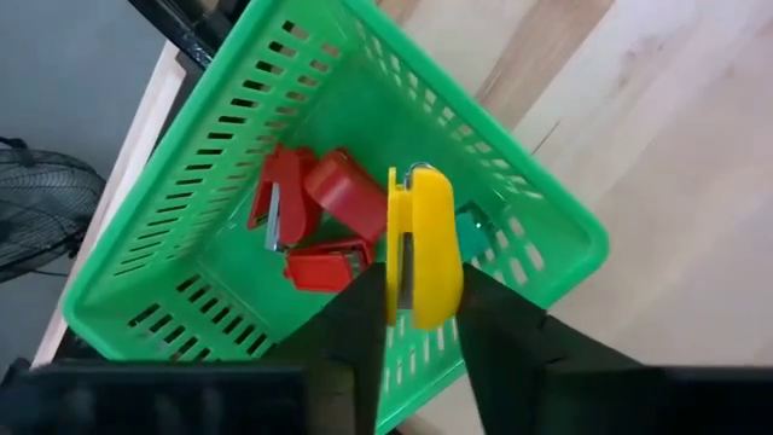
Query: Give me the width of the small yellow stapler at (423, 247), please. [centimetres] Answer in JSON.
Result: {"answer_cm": 1.7}
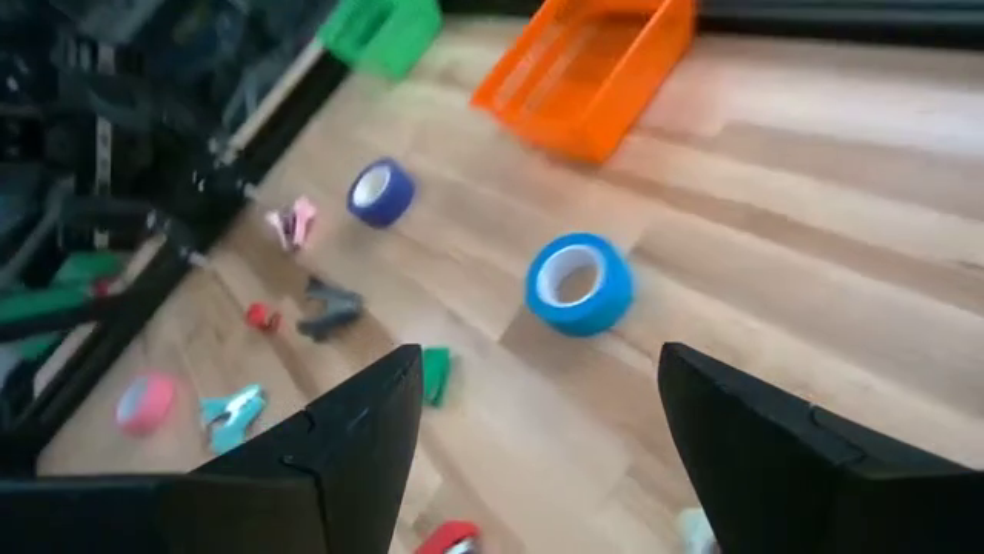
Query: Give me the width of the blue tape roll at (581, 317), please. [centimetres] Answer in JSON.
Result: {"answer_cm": 6.0}
